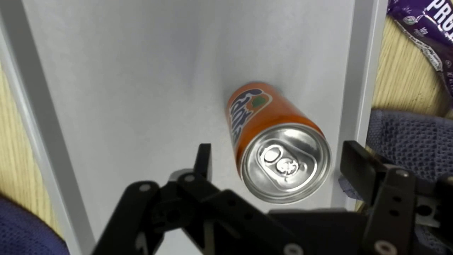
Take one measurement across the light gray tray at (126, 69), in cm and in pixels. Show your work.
Real size ≈ 30.4 cm
Edges: (25, 127), (367, 127)
Size in pixels = 367 - 25 = 342 px
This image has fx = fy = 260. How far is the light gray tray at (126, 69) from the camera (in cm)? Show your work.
Distance from the camera = focal length × real size / size in pixels = 260 × 30.4 / 342 = 23.1 cm
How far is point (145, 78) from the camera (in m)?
0.227
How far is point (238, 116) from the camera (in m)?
0.184
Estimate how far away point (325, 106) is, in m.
0.250
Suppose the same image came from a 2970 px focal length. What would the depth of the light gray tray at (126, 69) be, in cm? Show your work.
Distance from the camera = focal length × real size / size in pixels = 2970 × 30.4 / 342 = 264.0 cm
